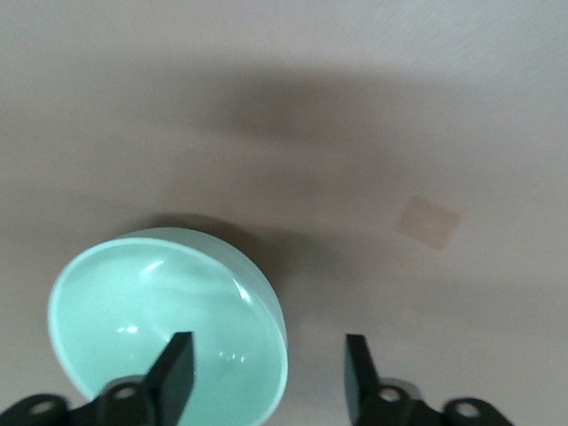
**Question:** Is the green bowl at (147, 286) further left than the gripper is?
[a] No
[b] Yes
**Answer:** b

**Question:** Along the approach direction, how far is the green bowl past the fingertips?
[a] 13.8 cm
[b] 21.8 cm
[c] 8.7 cm
[d] 34.3 cm
**Answer:** c

